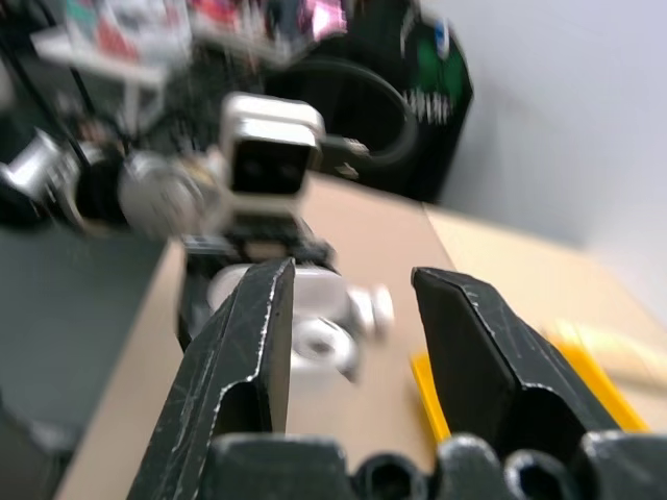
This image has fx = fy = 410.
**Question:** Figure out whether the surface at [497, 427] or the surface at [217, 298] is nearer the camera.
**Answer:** surface at [497, 427]

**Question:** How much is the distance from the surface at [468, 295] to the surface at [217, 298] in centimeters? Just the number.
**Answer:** 11.9

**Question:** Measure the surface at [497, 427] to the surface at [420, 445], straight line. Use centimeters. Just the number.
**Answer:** 30.2

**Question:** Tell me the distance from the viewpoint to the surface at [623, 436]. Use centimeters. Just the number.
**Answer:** 4.8

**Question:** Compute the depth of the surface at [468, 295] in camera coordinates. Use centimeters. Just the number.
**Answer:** 7.5

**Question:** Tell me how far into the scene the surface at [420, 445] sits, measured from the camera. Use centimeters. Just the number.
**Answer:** 33.1

